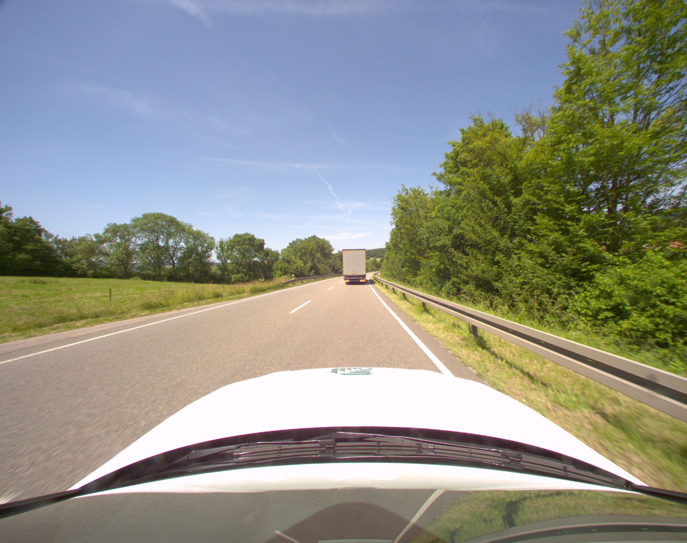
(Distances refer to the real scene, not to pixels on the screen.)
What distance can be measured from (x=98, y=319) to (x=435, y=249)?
15.6 m

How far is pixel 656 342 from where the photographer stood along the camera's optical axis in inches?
194

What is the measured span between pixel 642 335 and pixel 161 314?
45.4ft

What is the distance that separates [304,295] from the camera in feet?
54.5

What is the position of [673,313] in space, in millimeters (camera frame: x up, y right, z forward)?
(-746, 5625, 4451)

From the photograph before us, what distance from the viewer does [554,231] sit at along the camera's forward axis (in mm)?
7492

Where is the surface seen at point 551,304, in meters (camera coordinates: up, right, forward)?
(-0.90, 5.30, 6.71)

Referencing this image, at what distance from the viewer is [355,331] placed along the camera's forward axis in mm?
6704

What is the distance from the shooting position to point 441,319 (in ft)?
24.4

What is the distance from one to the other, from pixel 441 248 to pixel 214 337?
41.6 ft

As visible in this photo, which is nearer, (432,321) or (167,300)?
(432,321)

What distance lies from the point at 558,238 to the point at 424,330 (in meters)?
4.79

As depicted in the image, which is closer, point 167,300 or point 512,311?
point 512,311

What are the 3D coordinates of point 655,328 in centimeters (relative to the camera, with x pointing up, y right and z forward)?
(-115, 614, 514)

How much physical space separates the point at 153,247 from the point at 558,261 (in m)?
98.0

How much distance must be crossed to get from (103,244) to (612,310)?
102481mm

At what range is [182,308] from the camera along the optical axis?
1134 centimetres

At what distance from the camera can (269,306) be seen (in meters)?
11.7

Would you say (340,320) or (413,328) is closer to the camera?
(413,328)

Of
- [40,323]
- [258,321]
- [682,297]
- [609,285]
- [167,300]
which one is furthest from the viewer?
[167,300]

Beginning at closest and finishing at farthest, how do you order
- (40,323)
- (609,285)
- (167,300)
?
(609,285)
(40,323)
(167,300)

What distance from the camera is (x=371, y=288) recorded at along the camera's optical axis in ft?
72.5

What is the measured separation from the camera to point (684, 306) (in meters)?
4.57
